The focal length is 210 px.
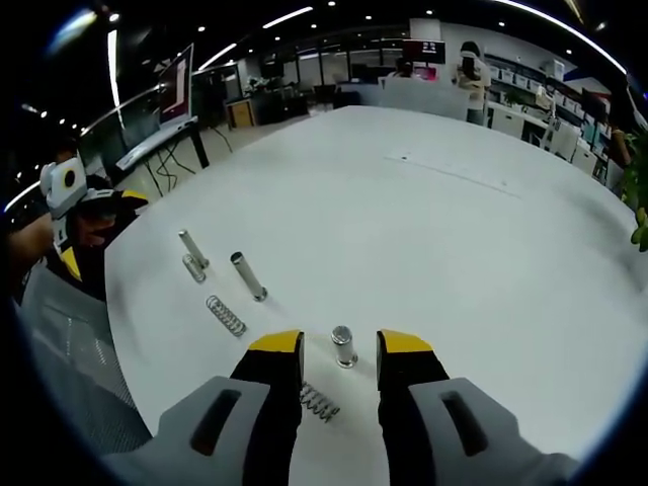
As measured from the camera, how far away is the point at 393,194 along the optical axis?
1.011 feet

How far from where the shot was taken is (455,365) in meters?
0.129

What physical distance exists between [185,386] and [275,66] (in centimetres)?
580.0

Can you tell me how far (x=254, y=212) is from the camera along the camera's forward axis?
12.29 inches

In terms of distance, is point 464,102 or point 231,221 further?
point 464,102

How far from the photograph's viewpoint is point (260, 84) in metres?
3.954

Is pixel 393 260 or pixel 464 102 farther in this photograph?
pixel 464 102

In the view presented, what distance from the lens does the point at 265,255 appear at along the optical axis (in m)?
0.242

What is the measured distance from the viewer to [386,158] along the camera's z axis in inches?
16.19

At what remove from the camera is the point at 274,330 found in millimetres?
173

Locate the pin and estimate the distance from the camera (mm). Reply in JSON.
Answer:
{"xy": [340, 355], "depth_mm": 130}

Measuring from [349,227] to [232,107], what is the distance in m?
5.283

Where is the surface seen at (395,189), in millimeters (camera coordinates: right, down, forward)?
(98, -78, 318)

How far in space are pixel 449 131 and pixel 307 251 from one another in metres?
0.663

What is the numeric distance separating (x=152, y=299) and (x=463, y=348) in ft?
1.162

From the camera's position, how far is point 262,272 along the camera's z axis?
22.3 cm

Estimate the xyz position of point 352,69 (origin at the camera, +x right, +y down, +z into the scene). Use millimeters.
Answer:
(474, -3938, 3798)
